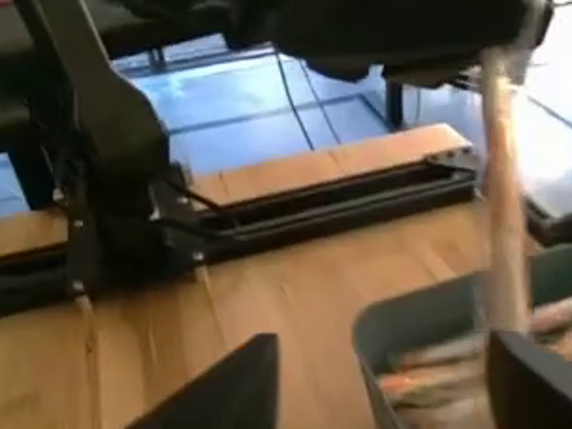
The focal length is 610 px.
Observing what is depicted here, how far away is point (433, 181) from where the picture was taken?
0.65 metres

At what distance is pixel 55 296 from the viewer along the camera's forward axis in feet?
1.83

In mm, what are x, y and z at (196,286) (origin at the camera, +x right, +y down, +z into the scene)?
(-80, 66, 559)

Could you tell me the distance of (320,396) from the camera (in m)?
0.43

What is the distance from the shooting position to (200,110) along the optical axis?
10.269 feet

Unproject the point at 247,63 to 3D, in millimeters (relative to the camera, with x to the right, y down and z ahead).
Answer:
(-216, -885, 3651)

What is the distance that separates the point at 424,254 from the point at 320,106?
252.1cm

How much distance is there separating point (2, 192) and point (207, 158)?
2.611 feet

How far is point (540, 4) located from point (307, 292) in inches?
15.62

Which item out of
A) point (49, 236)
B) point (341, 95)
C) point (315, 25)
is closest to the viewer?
point (315, 25)

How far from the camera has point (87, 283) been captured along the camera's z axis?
54.8 cm

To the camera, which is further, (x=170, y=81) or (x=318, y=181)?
(x=170, y=81)

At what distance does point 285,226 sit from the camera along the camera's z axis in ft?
1.97

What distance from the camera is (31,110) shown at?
811 millimetres

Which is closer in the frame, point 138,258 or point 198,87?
point 138,258

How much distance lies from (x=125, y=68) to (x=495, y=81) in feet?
12.07

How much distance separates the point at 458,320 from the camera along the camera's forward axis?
0.41 meters

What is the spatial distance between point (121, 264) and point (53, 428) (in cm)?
16.5

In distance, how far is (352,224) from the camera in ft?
2.00

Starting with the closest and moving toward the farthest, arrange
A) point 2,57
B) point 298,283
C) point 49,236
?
point 298,283 → point 49,236 → point 2,57

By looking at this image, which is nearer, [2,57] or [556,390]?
[556,390]

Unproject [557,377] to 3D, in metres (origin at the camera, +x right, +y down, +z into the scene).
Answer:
(0.037, 0.022, 0.079)

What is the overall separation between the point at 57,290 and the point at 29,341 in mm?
53
